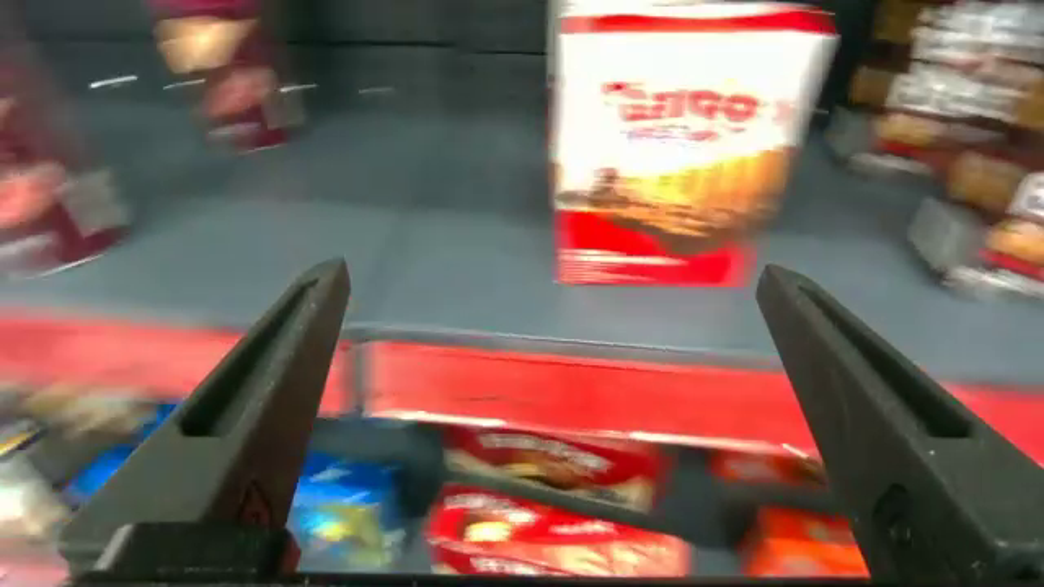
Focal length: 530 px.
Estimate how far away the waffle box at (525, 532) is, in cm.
51.5
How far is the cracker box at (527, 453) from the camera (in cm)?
61.7
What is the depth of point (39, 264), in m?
0.32
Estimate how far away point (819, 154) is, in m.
0.44
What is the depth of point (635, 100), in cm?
25.8
